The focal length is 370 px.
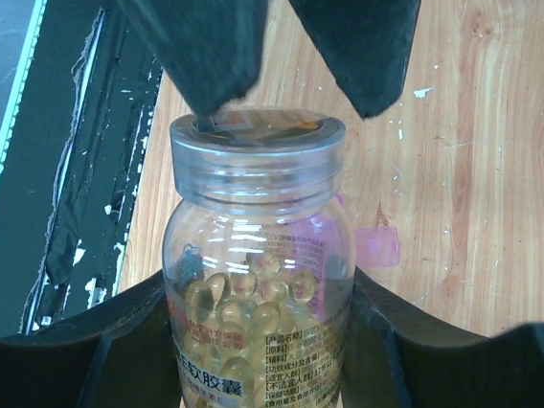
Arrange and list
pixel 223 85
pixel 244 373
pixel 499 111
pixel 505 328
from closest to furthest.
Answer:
1. pixel 223 85
2. pixel 244 373
3. pixel 505 328
4. pixel 499 111

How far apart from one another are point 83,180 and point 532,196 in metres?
0.371

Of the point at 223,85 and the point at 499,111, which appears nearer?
the point at 223,85

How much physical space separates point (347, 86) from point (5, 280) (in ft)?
1.036

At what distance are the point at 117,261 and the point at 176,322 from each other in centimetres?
23.5

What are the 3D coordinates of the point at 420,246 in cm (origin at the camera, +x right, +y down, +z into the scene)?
(11.9, 3.4, 29.4)

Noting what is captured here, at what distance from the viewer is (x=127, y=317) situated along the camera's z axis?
3.31 inches

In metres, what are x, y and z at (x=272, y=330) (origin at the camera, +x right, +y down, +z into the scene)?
(0.000, 0.028, 0.080)

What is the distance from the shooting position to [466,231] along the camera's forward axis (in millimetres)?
295

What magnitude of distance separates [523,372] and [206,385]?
2.85 inches

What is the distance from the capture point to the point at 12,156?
0.320 m

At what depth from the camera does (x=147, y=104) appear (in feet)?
1.069

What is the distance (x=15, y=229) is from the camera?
12.11 inches

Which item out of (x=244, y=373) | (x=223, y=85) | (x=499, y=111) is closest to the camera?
(x=223, y=85)

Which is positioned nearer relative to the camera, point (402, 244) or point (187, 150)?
point (187, 150)

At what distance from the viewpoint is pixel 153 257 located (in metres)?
0.302

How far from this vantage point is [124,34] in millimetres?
339

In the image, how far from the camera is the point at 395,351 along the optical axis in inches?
2.44

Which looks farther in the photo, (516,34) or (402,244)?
(516,34)

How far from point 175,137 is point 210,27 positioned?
29 mm

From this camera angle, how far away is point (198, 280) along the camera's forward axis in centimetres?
8.2

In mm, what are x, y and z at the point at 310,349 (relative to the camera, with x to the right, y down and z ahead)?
(9, 34, 85)

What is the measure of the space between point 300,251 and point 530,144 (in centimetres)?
31.5
